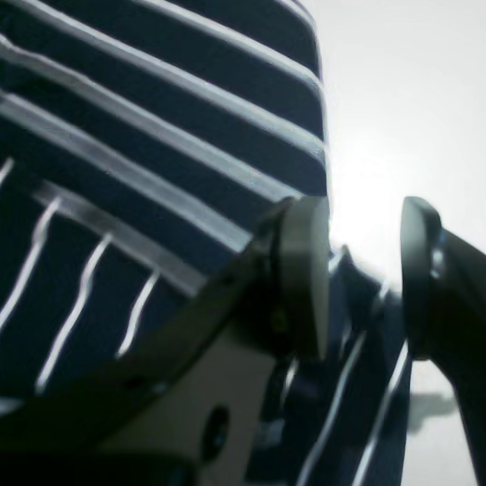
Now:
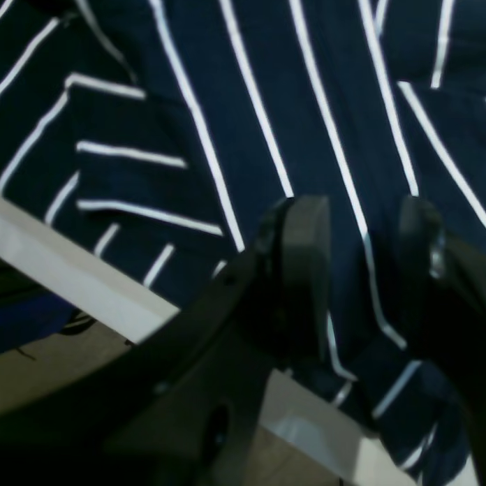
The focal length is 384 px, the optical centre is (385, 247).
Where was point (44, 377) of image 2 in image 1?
out of view
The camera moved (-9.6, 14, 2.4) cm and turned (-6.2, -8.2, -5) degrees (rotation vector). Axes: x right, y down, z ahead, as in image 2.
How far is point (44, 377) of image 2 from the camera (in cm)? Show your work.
Same point in image 1: out of view, so can't triangulate
Depth by eye ~ 95.4 cm
